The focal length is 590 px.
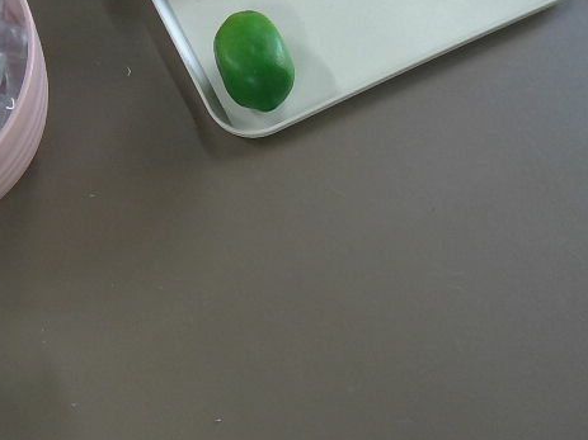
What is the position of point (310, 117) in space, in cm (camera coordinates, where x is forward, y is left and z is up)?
(42.1, -1.2, 7.3)

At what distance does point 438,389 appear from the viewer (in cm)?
36.3

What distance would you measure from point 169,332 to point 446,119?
239 mm

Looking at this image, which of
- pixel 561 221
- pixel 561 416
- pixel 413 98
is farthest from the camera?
pixel 413 98

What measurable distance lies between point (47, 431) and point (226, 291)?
13.8cm

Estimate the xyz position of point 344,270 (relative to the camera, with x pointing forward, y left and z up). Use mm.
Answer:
(387, -33, -33)

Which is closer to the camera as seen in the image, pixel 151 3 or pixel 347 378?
pixel 347 378

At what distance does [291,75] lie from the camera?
396 millimetres

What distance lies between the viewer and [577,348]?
1.219ft

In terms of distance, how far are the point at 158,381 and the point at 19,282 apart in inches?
4.48

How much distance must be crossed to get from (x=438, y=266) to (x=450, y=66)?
15.0 centimetres

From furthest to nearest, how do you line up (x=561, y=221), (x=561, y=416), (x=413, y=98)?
(x=413, y=98) → (x=561, y=221) → (x=561, y=416)

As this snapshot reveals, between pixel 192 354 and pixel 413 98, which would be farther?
pixel 413 98

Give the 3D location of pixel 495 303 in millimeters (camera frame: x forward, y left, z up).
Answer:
(380, -130, -54)

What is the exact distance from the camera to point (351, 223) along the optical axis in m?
0.397

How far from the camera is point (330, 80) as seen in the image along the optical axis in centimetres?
42.7

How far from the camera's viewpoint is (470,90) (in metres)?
0.428

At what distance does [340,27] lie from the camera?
44.1cm

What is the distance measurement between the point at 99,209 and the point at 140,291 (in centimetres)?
6.4

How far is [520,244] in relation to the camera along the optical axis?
393mm

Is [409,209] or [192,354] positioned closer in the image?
[192,354]

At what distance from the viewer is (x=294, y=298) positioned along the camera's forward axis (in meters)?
0.380

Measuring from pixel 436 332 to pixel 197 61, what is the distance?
0.253 metres
